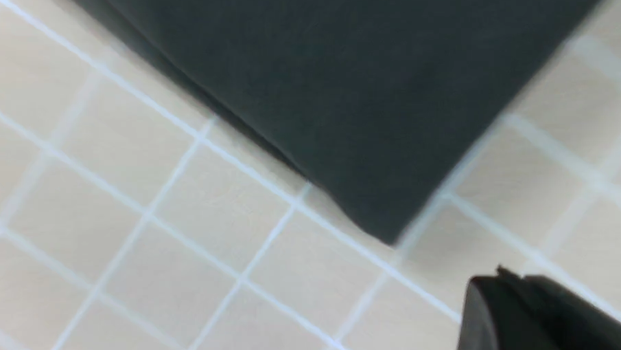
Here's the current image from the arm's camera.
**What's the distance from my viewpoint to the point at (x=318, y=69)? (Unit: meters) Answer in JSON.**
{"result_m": 0.222}

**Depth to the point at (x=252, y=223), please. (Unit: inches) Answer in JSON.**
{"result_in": 10.5}

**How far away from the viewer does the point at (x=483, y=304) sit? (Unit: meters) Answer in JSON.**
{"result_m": 0.094}

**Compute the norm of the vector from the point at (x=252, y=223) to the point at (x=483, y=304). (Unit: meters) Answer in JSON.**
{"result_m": 0.179}

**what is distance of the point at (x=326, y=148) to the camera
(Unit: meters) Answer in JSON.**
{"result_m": 0.230}

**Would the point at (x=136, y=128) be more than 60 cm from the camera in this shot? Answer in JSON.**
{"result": false}

